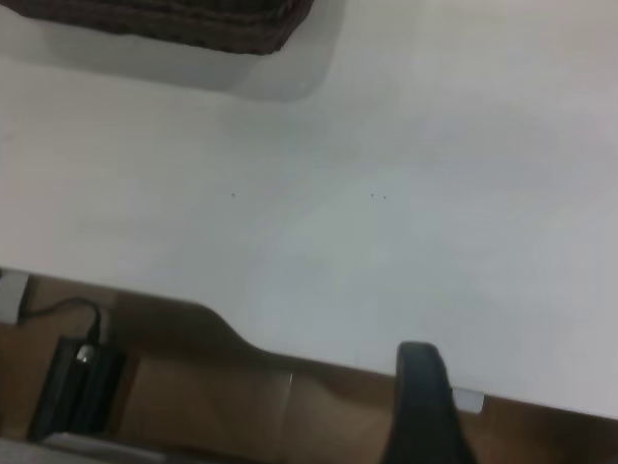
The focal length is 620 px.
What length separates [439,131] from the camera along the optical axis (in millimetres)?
469

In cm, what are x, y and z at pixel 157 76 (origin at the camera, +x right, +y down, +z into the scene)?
(-12.3, -12.6, 50.4)

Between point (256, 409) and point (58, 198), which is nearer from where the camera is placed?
point (58, 198)

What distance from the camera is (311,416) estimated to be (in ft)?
4.147

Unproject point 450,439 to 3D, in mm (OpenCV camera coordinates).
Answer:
(20, 30, 90)

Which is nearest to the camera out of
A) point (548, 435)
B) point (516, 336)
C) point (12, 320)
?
point (516, 336)

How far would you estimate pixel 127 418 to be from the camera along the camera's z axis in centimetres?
131.0

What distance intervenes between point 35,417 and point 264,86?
1.071 meters

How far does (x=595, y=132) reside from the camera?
457 mm

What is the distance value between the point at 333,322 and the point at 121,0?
0.264 metres

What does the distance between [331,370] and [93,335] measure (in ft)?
3.401

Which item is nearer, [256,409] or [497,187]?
[497,187]

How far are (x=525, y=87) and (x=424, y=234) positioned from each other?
138 millimetres

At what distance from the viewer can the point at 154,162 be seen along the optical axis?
485 mm

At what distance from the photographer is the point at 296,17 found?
40.6 cm

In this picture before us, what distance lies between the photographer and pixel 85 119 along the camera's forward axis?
0.500 meters

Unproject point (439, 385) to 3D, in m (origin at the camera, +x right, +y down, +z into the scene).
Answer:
(0.022, 0.026, 0.105)

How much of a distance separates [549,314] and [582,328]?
2.3 cm

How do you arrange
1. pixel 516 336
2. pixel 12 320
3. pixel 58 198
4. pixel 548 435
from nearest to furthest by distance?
1. pixel 516 336
2. pixel 58 198
3. pixel 548 435
4. pixel 12 320

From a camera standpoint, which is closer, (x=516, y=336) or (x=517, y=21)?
(x=516, y=336)

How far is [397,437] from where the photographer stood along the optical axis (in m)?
0.091

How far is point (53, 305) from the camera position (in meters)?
1.390

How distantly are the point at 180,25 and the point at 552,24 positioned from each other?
28.3cm
